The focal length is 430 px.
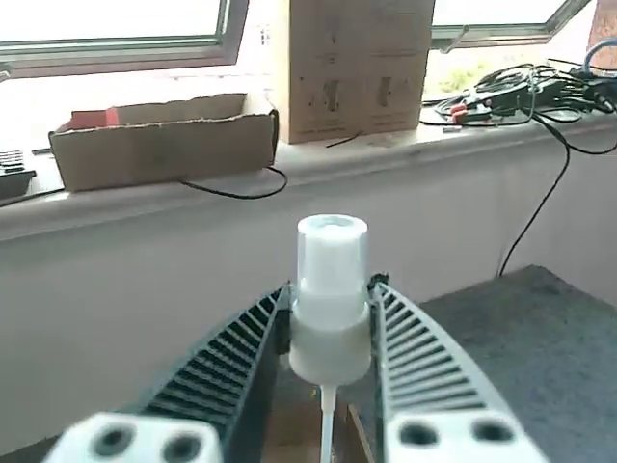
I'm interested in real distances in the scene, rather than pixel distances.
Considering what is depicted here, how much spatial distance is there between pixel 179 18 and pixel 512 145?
0.57m

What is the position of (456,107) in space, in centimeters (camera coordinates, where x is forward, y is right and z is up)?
(61.5, 20.8, 17.5)

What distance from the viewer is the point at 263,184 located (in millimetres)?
418

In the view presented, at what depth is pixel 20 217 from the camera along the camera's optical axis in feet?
1.14

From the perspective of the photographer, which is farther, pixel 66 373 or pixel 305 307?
pixel 66 373

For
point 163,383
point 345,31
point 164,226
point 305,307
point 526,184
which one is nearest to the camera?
point 163,383

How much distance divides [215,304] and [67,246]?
0.541ft

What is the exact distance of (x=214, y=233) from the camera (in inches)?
18.37

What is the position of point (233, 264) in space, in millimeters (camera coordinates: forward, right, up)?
(491, -85, -37)

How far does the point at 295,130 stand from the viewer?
1.662 feet

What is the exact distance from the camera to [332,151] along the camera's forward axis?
1.603 feet

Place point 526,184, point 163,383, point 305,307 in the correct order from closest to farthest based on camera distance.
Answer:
1. point 163,383
2. point 305,307
3. point 526,184

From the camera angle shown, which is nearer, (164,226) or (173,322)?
(164,226)

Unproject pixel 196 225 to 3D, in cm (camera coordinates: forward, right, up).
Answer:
(45.3, -11.7, 0.7)

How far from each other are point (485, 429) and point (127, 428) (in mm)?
62

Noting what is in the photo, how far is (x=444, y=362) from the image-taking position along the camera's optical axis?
0.305 ft

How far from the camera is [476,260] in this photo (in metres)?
0.68

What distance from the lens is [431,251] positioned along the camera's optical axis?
0.63 metres

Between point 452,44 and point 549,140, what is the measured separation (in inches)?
18.38

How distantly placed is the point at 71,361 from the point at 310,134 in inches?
13.97

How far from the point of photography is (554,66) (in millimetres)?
746

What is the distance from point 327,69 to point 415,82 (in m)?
0.12
